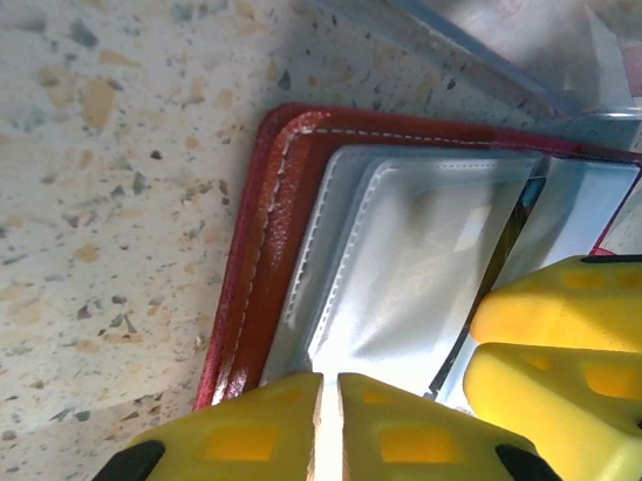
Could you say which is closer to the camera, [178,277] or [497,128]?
[178,277]

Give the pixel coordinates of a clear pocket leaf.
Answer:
(416, 266)

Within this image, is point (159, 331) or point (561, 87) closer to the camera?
point (159, 331)

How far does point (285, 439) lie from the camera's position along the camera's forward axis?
0.213 feet

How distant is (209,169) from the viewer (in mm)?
63

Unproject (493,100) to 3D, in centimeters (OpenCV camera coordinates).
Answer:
(3.6, -3.0, 9.5)

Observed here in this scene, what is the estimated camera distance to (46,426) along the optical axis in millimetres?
70

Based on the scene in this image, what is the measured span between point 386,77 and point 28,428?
3.05 inches

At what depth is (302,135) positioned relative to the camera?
62 mm

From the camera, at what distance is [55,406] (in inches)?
2.73

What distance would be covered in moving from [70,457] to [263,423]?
1.38 inches

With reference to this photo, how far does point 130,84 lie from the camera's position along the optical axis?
0.168 feet

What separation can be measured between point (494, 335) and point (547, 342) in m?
0.01

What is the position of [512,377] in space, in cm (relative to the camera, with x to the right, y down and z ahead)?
(4.2, 3.0, 9.9)

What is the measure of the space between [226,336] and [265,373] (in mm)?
13

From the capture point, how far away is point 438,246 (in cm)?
9.4

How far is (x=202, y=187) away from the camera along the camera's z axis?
0.06 meters

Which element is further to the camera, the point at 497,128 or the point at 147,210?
the point at 497,128
